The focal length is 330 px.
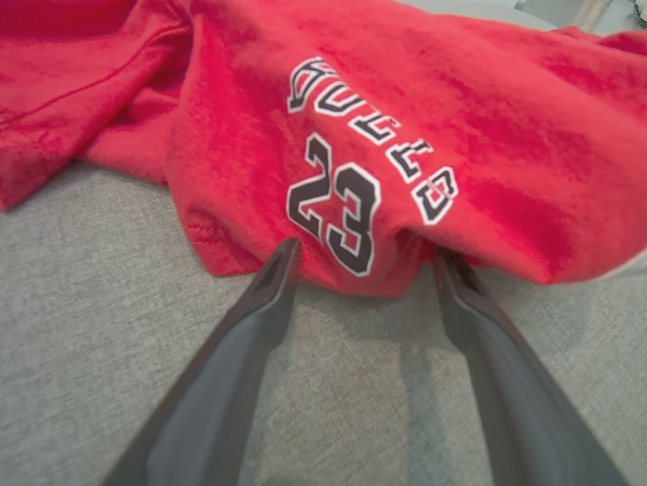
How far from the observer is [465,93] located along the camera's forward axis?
84 mm

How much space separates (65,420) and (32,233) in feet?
0.219

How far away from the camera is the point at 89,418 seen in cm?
9.5

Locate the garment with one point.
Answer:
(362, 121)

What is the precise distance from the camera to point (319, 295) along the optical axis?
0.135 meters

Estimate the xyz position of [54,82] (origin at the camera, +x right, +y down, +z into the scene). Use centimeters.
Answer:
(-12.0, -7.2, 15.2)

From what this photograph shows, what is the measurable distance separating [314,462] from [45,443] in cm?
7.3

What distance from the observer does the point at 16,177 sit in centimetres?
13.0

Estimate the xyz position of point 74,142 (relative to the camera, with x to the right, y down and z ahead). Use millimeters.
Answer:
(-102, -41, 140)

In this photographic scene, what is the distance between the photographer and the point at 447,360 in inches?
5.01

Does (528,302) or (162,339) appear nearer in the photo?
(162,339)

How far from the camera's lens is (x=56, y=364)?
0.330 ft

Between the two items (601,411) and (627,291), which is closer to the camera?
(601,411)

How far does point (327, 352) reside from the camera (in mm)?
124

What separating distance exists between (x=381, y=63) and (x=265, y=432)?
0.119 m

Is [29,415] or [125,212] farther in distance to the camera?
[125,212]

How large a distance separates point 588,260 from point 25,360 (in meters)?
0.157

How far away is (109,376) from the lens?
10.2 cm
